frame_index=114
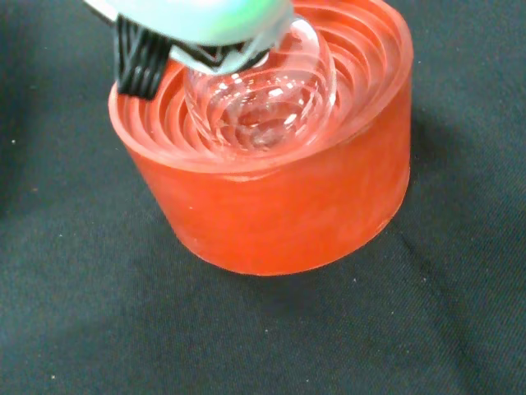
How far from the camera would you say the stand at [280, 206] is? About 0.137 m from the camera.
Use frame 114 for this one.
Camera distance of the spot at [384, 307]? That's 0.147 m.
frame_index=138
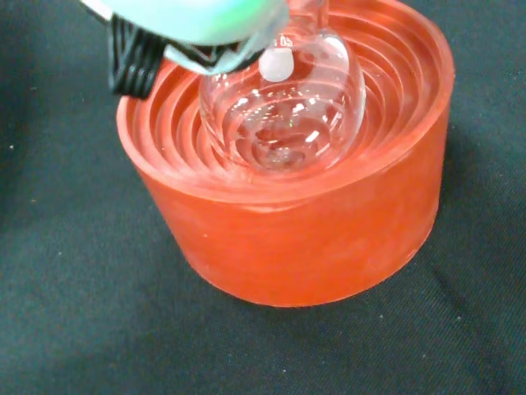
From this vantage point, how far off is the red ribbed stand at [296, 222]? The depth is 0.119 m.
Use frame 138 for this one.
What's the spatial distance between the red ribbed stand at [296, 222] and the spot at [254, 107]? I get 0.041 m.
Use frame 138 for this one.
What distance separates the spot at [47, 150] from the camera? The depth is 0.224 m.
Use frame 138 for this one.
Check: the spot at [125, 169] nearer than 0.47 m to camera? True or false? True.
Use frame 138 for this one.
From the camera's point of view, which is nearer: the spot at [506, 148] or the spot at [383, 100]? the spot at [383, 100]
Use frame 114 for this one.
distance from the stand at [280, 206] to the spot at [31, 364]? Approximately 0.095 m.
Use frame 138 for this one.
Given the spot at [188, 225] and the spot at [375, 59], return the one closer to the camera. Closer: the spot at [188, 225]
